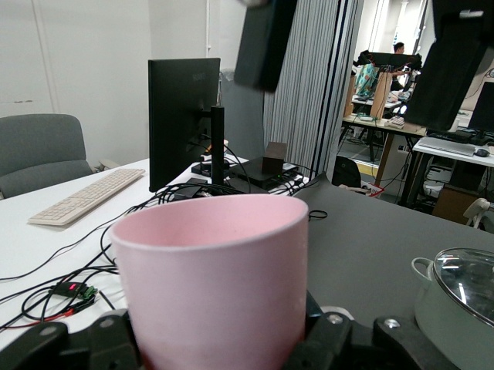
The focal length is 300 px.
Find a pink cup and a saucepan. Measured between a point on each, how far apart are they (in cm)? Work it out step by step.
Pink cup: pixel (213, 267), depth ~ 8.0 cm
Saucepan: pixel (455, 300), depth ~ 49.7 cm
Offset across the image ~ 39.3 cm
Depth offset = 49.7 - 8.0 = 41.7 cm
Distance = sqrt(offset across the image**2 + depth offset**2) = sqrt(39.3**2 + 41.7**2) = 57.3 cm
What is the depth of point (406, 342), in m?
0.10
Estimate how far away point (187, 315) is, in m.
0.09
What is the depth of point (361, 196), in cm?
118.2
